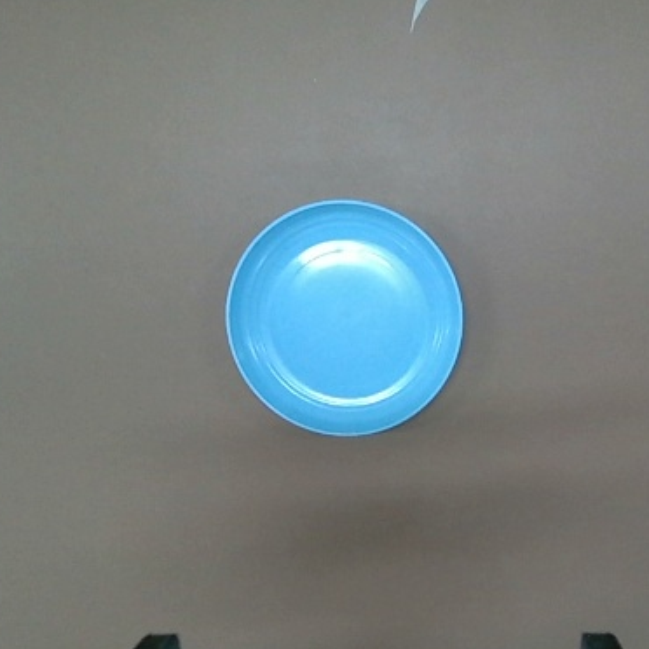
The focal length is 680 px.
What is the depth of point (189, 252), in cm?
57.5
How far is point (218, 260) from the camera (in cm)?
57.7
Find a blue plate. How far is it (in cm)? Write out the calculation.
Pixel: (344, 306)
Endpoints: (227, 318), (461, 318)
Size in the image = 461 - 227 = 234 px
Real size ≈ 19.5 cm
Depth = focal length · real size / size in the image = 680 · 19.5 / 234 = 56.7 cm
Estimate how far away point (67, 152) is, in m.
0.558
